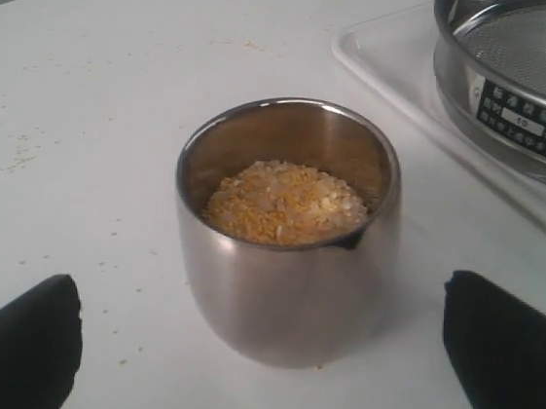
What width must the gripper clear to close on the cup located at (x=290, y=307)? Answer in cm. In reality, the cup located at (x=290, y=307) is 6.8 cm wide.
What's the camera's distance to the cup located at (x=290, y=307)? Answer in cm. From where the picture was taken, the cup located at (x=290, y=307) is about 14.3 cm away.
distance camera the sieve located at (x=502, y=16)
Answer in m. Along the camera's viewing axis, the sieve located at (x=502, y=16) is 0.334 m out.
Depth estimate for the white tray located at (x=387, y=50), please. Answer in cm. The range from the camera to the white tray located at (x=387, y=50) is 32.9 cm.
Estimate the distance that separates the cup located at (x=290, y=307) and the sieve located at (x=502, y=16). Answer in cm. The segment joining the cup located at (x=290, y=307) and the sieve located at (x=502, y=16) has a length of 29.1 cm.
